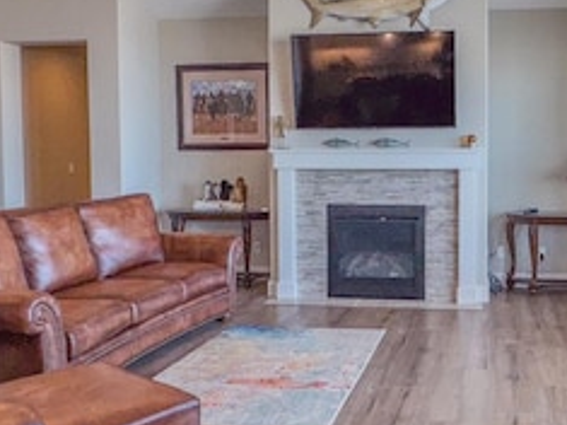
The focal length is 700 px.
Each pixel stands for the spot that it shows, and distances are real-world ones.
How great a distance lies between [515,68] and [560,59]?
16.1 inches

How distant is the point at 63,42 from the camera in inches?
251

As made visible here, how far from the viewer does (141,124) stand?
21.5 ft

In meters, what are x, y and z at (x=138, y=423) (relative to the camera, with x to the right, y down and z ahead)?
(-0.39, 0.60, 2.13)

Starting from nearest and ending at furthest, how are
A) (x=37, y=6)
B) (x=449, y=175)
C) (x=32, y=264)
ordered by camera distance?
1. (x=32, y=264)
2. (x=449, y=175)
3. (x=37, y=6)

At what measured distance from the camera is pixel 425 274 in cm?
544

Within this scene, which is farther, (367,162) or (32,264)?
(367,162)

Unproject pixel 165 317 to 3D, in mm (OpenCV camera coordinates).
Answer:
(-632, 589, 4169)

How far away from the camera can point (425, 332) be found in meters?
4.57

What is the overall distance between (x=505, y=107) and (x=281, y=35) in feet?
6.76

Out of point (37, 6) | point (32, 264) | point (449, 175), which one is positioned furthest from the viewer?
point (37, 6)

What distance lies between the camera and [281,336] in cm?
459

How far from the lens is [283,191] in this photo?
5.71m

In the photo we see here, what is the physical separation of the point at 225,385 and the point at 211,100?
3.58 m

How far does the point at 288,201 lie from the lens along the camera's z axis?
5.71 m

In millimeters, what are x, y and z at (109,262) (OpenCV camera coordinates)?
(-1035, 301, 4634)

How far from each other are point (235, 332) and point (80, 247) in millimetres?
1093

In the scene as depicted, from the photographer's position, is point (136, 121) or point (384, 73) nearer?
point (384, 73)

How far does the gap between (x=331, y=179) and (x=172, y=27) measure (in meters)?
2.33

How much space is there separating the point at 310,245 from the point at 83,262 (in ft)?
6.18

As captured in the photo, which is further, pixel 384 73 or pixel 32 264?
pixel 384 73

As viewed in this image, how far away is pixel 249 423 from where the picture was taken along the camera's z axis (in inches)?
125

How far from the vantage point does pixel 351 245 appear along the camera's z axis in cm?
560
